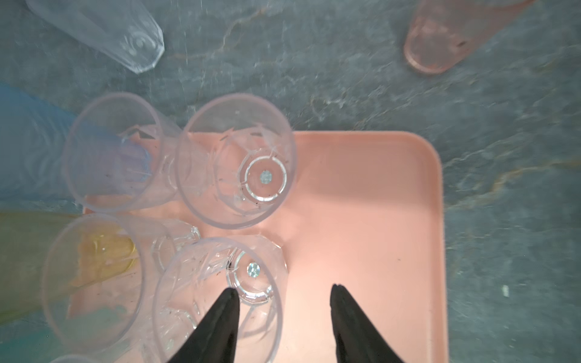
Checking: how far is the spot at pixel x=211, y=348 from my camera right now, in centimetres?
The distance between the lens and the spot at pixel x=211, y=348 is 6.2cm.
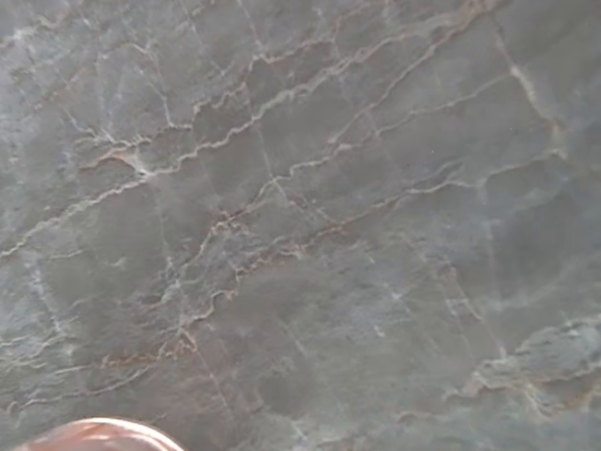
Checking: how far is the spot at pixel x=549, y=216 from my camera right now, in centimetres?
The distance between the lens and the spot at pixel x=549, y=216 is 15.1cm.
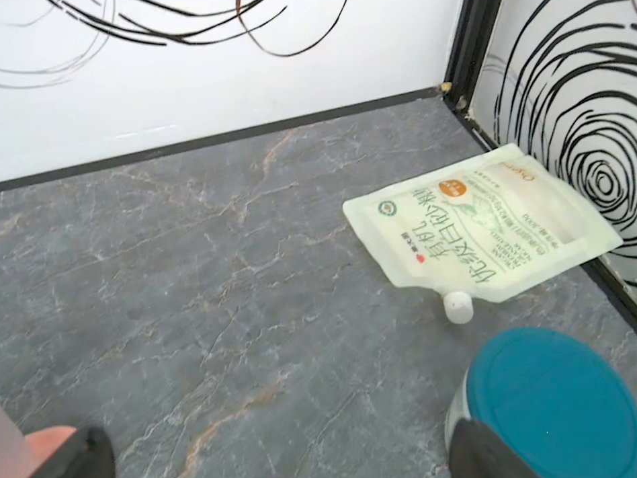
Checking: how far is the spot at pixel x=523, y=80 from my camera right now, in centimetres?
The distance between the lens and the spot at pixel x=523, y=80 is 50.8cm.
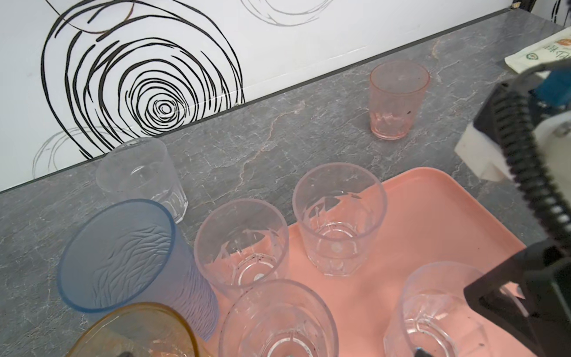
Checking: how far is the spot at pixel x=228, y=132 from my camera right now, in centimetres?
The distance between the lens and the spot at pixel x=228, y=132 is 49.4cm.
